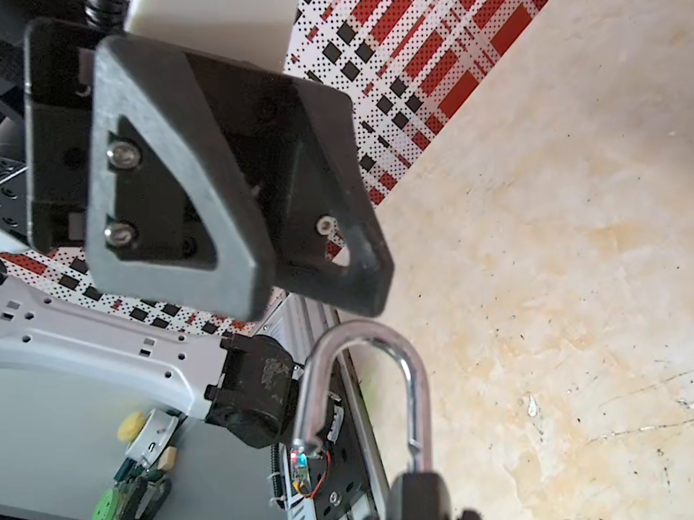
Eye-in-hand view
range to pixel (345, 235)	13 cm.
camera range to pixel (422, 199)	64 cm.
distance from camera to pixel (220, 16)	16 cm.
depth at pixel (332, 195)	14 cm.
